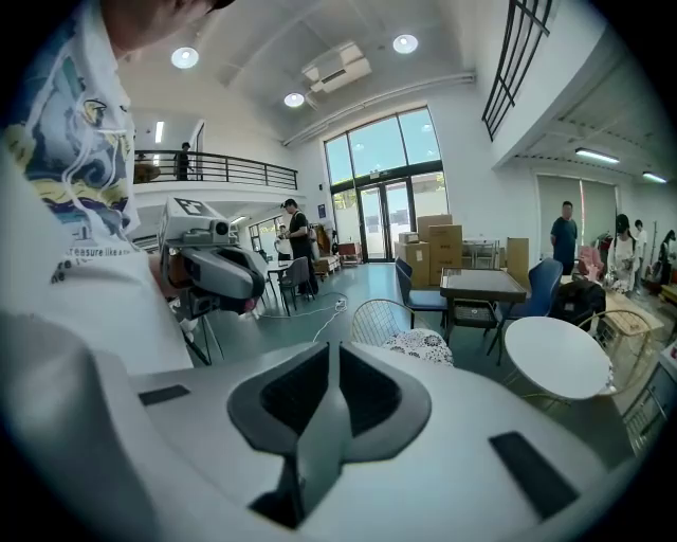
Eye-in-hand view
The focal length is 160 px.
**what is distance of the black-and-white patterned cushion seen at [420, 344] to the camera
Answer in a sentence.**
Along the camera's viewing axis, the black-and-white patterned cushion seen at [420, 344] is 729 millimetres out.

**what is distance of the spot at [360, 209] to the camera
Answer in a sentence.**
Along the camera's viewing axis, the spot at [360, 209] is 4697 millimetres out.

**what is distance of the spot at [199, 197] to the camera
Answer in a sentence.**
Along the camera's viewing axis, the spot at [199, 197] is 2863 millimetres out.

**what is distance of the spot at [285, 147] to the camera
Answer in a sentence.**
Along the camera's viewing axis, the spot at [285, 147] is 4497 millimetres out.

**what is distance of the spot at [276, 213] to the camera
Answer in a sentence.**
Along the camera's viewing axis, the spot at [276, 213] is 4818 millimetres out.

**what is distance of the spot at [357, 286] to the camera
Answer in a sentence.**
Along the camera's viewing axis, the spot at [357, 286] is 3403 millimetres out.

